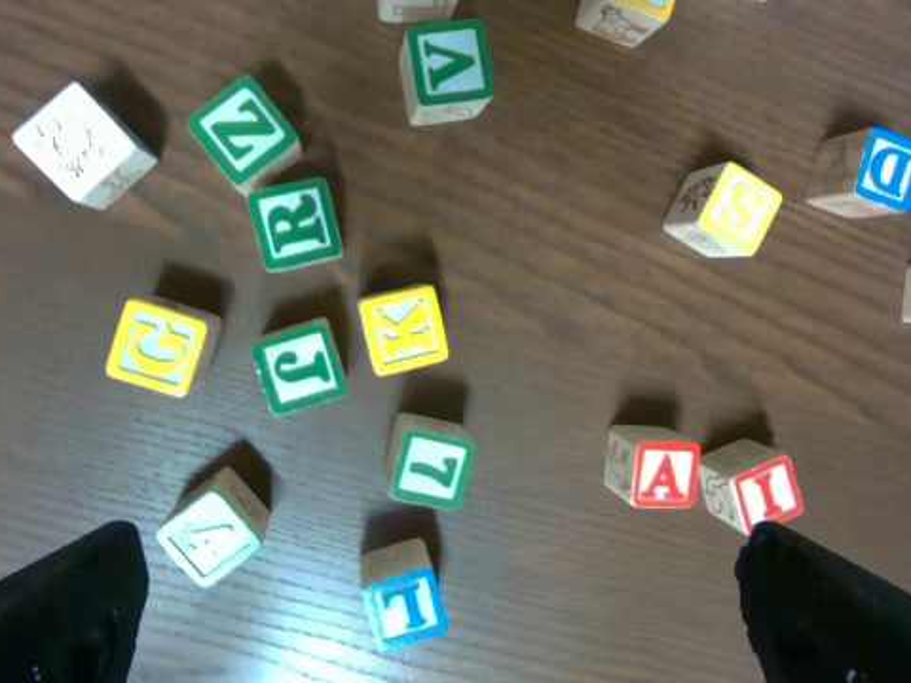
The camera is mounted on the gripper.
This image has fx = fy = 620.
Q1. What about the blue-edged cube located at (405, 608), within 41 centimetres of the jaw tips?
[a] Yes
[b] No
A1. [a]

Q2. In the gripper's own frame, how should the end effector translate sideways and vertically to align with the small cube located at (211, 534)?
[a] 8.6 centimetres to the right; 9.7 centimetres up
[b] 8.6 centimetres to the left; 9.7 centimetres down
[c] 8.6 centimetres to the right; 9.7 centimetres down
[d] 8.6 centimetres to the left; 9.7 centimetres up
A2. [b]

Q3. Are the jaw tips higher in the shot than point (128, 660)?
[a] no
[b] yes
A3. [b]

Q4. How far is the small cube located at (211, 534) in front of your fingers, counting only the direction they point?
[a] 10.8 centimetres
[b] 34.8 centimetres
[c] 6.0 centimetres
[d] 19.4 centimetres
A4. [a]

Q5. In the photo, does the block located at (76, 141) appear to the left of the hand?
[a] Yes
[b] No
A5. [a]

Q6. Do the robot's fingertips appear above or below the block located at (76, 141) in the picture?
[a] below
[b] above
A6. [a]

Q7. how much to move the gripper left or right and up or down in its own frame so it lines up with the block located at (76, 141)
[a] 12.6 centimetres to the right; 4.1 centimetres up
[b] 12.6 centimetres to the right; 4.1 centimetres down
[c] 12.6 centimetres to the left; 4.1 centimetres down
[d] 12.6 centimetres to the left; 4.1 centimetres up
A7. [d]

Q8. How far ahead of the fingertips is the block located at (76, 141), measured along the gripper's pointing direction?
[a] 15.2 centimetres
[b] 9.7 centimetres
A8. [a]

